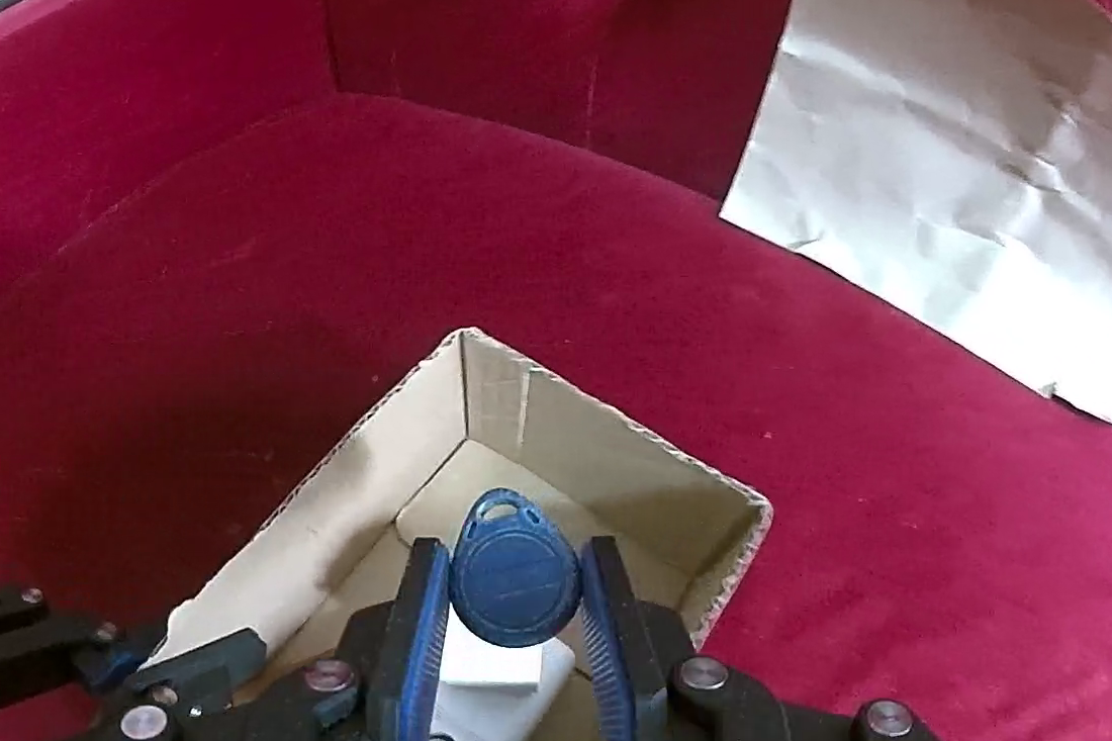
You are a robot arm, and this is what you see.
Q1. I need to know whether the blue key fob @ (513, 580) is too wide for fingers that open to 5 cm. Is it?
[1] Yes
[2] No
A1. [2] No

Q2. If the blue key fob @ (513, 580) marks the destination, how far should the box @ (629, 464) travel left/right, up/down and forward/back as the camera sees it?
[1] 3.8 cm left, 0.9 cm down and 9.9 cm back
[2] 3.8 cm right, 0.9 cm down and 9.9 cm back
A2. [1] 3.8 cm left, 0.9 cm down and 9.9 cm back

